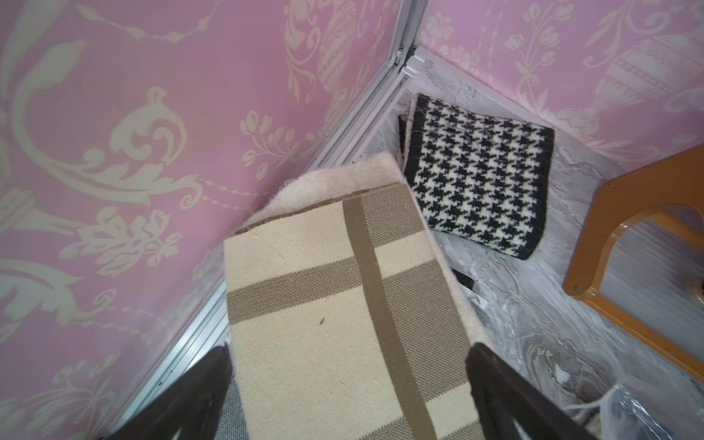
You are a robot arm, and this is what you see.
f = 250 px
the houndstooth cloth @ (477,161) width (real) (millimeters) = 201
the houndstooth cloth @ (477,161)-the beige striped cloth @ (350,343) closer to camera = beige striped cloth
